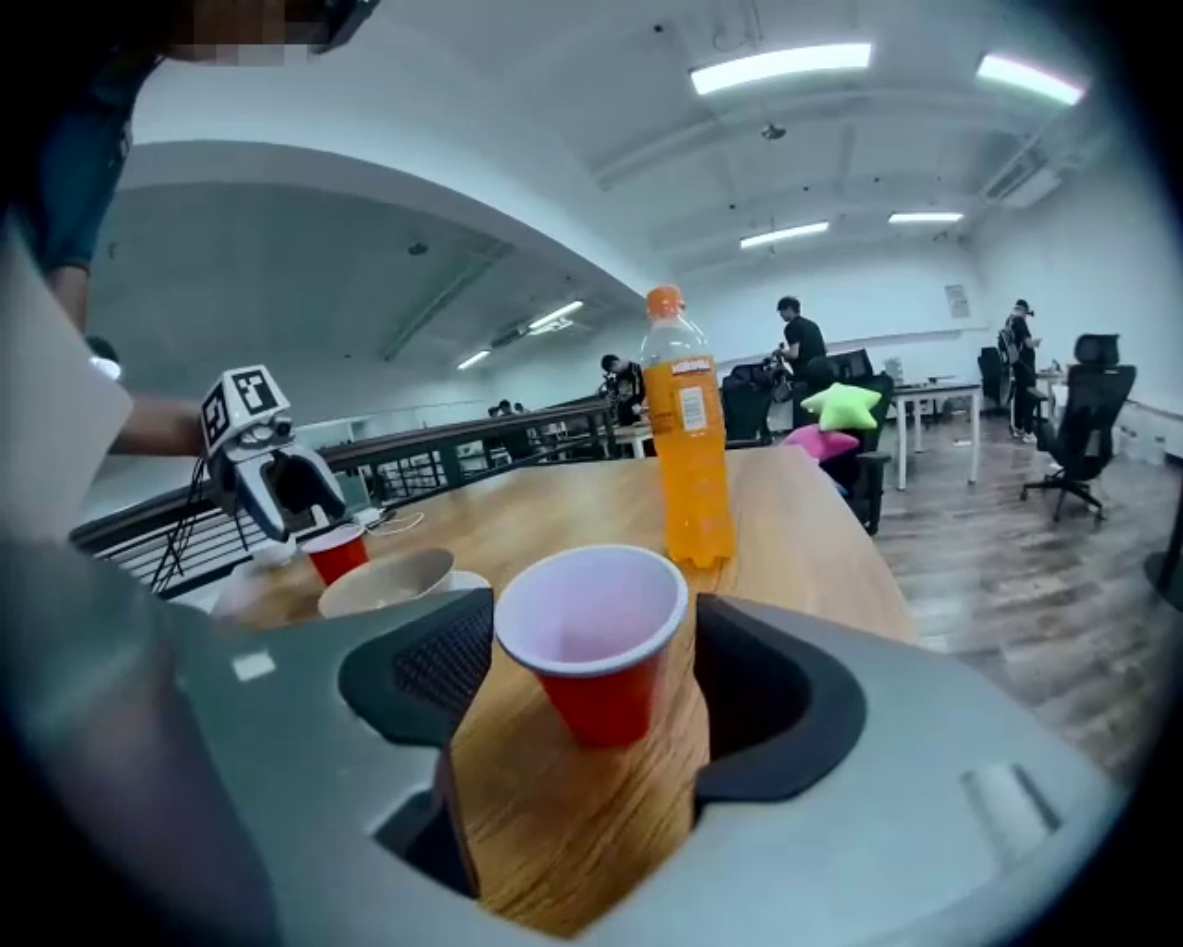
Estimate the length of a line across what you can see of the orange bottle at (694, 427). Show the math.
Physical size ≈ 5.8 cm
Edges: (652, 433), (723, 424)
Size in pixels = √((723 − 652)² + (433 − 424)²) = 72 px
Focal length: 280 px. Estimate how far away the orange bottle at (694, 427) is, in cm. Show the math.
Depth = focal length × physical size / size in pixels = 280 × 5.8 / 72 = 22.6 cm
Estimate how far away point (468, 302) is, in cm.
444.3
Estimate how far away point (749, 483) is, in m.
0.415
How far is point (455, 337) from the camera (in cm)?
571.8
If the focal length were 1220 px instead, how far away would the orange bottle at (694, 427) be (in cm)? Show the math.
Depth = focal length × physical size / size in pixels = 1220 × 5.8 / 72 = 98.3 cm
